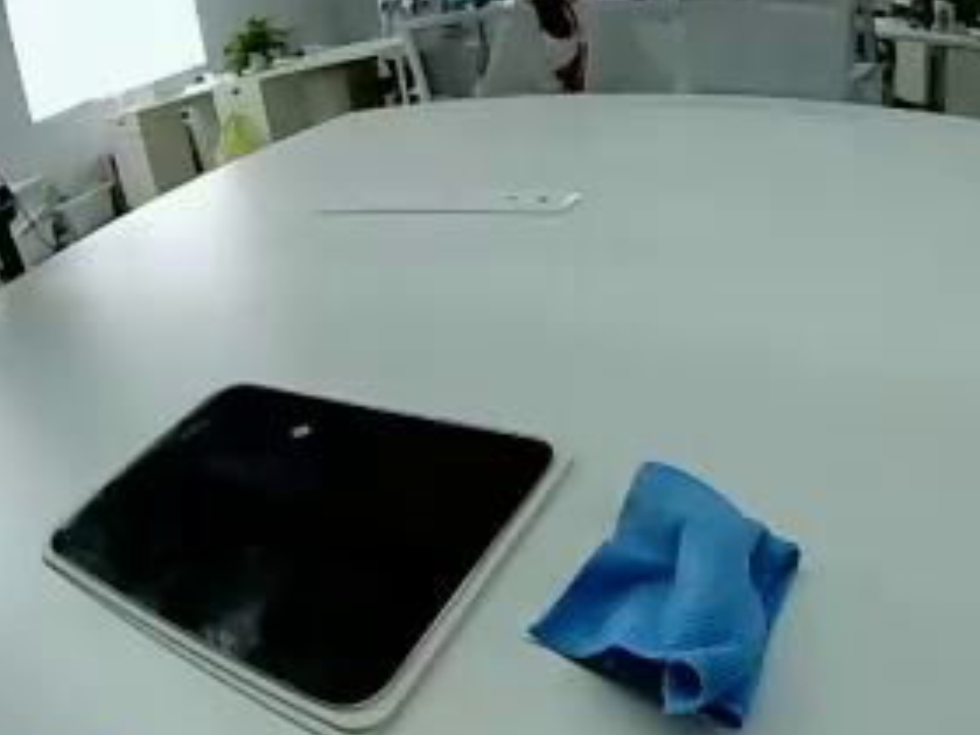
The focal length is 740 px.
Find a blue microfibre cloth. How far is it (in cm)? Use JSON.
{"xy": [673, 607], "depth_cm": 23.0}
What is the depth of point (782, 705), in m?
0.228
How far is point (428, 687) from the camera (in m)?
0.247
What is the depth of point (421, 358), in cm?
44.8
